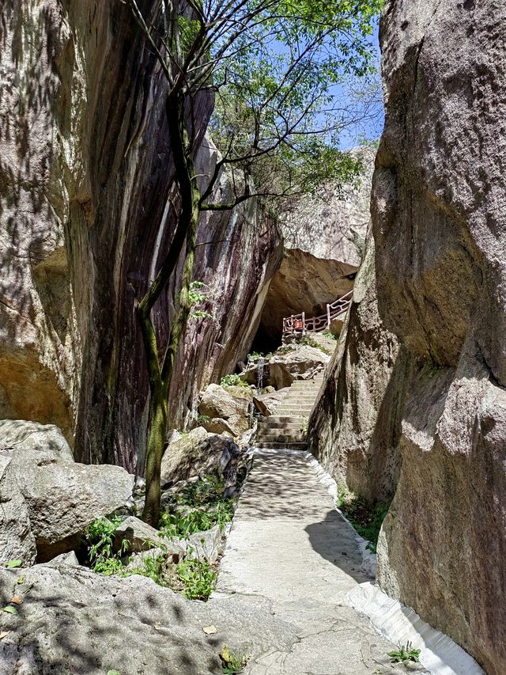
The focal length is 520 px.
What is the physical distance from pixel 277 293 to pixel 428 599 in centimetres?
2370

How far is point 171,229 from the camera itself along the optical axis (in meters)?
10.5

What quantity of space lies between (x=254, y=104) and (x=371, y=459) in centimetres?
675

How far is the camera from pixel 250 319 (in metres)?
19.8

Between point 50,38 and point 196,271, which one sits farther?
point 196,271

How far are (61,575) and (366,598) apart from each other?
1.98 m

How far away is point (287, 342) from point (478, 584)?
20.8 m

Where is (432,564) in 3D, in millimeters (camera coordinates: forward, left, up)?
(2832, -978, -1234)

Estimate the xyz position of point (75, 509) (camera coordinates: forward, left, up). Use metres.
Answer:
(3.91, 1.33, -1.29)

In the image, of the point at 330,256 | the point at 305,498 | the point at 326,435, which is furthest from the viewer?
the point at 330,256

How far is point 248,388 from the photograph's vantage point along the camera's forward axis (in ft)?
62.9

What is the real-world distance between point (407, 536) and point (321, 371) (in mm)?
14924

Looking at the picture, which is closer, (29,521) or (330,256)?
(29,521)

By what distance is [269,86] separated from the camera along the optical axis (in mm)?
8383

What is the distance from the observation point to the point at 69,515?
12.7 feet

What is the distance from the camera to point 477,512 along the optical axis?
7.75 feet

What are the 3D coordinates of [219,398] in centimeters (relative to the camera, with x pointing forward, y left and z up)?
(1548, 100, -181)

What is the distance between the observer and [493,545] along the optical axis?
221 centimetres

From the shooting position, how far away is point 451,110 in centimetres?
278

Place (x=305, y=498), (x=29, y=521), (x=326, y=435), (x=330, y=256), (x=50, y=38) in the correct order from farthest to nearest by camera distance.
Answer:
1. (x=330, y=256)
2. (x=326, y=435)
3. (x=305, y=498)
4. (x=50, y=38)
5. (x=29, y=521)

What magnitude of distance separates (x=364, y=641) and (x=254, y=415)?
13270mm

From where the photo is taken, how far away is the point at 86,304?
6242 mm

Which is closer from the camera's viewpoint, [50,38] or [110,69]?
[50,38]
